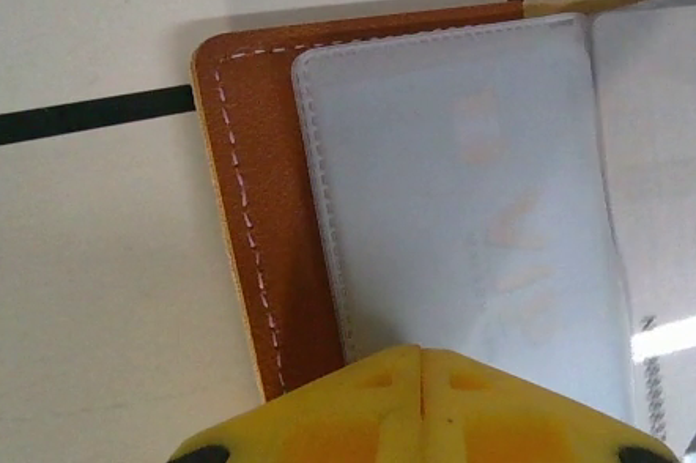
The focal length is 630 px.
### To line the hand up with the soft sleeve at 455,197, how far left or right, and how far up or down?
right: 0.3 inches, up: 0.8 inches

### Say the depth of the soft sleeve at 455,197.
4.0 inches

